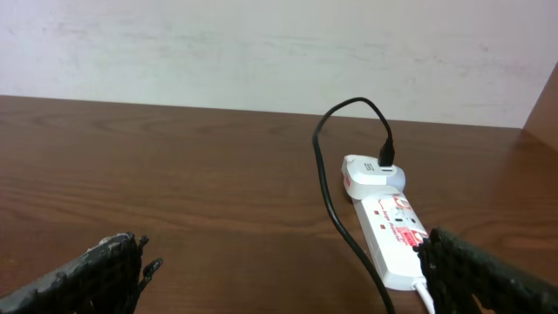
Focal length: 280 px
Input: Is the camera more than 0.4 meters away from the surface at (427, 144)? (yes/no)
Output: yes
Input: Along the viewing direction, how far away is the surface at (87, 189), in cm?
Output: 37.1
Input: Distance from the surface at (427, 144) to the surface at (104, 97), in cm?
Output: 67.7
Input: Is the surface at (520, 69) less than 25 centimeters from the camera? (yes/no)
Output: no
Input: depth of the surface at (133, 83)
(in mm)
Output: 590
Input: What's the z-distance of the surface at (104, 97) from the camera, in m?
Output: 0.605
